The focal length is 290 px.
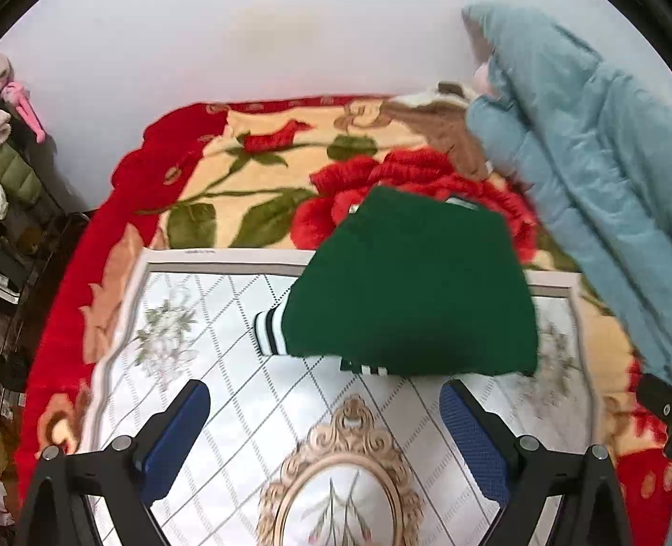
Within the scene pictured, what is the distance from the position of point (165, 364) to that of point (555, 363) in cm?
59.9

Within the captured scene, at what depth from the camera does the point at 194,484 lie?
270 millimetres

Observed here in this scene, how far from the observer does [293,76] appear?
29.96 inches

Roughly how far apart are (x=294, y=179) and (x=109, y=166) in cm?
111.4

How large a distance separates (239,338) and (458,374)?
30.5cm

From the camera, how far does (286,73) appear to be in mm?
748

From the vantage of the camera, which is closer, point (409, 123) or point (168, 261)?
point (168, 261)

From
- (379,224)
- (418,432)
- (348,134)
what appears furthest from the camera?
(348,134)

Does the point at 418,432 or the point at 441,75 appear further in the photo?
the point at 441,75

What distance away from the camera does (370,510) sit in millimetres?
256

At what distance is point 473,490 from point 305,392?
25.8 centimetres

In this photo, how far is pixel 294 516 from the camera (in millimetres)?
253

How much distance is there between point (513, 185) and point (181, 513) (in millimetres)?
847

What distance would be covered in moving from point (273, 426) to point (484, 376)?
0.285m

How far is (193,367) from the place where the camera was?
0.364 m

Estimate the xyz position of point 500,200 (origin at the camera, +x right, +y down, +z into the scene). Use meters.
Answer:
(0.347, -0.159, 0.533)

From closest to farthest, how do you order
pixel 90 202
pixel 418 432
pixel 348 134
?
pixel 418 432
pixel 348 134
pixel 90 202

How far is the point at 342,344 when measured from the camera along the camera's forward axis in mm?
328

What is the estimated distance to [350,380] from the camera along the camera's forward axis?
0.351 m

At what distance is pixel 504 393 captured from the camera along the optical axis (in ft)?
1.062

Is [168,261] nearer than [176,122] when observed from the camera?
Yes

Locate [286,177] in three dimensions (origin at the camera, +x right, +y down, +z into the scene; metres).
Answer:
(-0.102, -0.201, 0.581)

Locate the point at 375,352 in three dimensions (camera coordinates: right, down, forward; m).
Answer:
(0.046, 0.090, 0.323)
